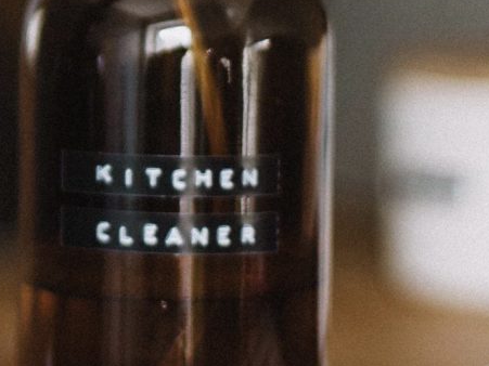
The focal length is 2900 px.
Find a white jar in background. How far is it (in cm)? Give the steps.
Pixel: (462, 180)
Edges: (453, 53), (471, 306)
Span in pixels = √((471 − 453)² + (306 − 53)²) = 254 px
Physical span ≈ 10.0 cm
Depth = focal length × physical span / span in pixels = 2900 × 10.0 / 254 = 114.2 cm
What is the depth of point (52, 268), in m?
0.77
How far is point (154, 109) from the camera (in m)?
0.74
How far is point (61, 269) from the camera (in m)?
0.77
